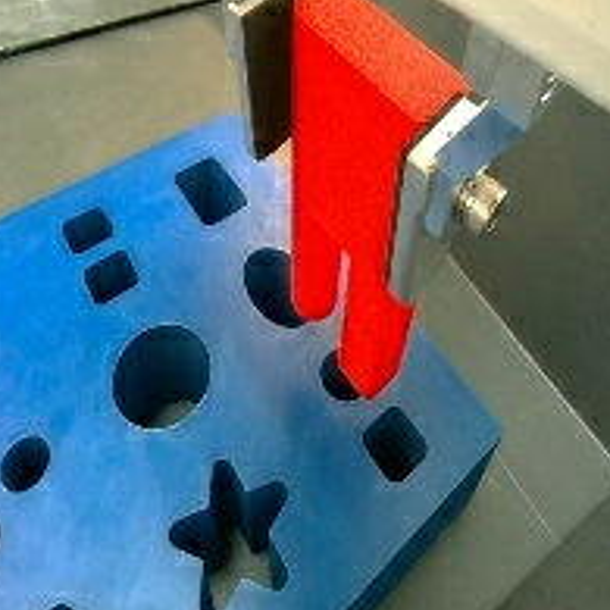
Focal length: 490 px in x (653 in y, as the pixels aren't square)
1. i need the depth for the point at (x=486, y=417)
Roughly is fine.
Around 8 inches
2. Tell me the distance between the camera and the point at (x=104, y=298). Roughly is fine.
Around 10 inches
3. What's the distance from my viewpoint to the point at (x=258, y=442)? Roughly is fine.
Around 8 inches
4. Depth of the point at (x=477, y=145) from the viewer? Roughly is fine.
Around 4 inches
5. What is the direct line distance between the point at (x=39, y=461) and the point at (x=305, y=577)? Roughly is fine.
Around 5 inches
